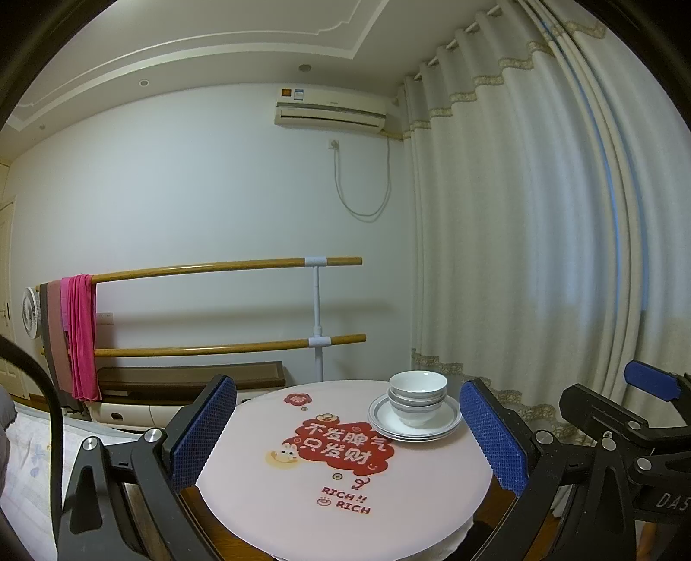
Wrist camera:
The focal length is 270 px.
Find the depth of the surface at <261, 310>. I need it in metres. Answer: 1.81m
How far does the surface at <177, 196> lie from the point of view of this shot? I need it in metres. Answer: 1.58m
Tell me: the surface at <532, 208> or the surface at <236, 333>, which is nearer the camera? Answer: the surface at <532, 208>
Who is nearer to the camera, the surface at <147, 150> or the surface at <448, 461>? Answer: the surface at <448, 461>
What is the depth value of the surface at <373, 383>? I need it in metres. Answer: 0.80m
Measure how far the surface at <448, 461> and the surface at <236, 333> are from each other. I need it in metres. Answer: 1.66m
